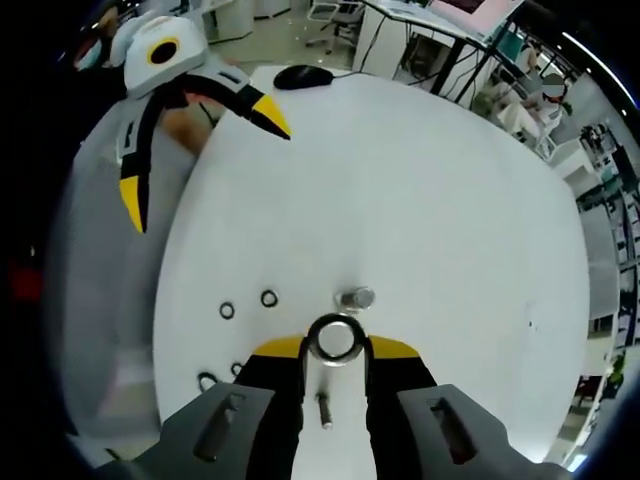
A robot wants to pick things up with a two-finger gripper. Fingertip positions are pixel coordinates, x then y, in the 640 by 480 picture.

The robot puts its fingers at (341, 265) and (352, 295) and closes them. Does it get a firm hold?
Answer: No

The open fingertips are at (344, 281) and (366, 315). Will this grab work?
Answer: Yes

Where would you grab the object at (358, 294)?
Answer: [[353, 277], [355, 321]]

